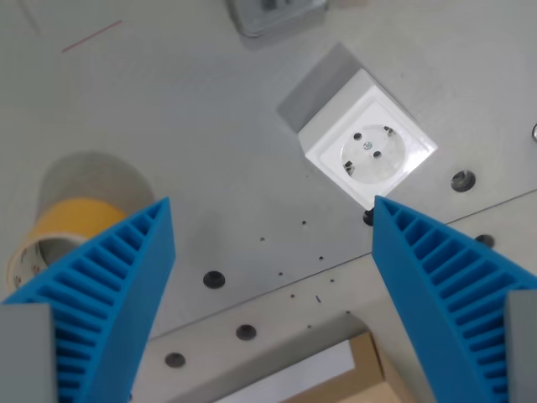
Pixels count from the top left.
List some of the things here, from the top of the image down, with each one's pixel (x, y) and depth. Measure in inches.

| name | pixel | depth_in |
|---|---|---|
| white power socket | [362, 139] | 13.2 |
| yellow tape roll | [75, 222] | 13.8 |
| cardboard box | [373, 379] | 15.6 |

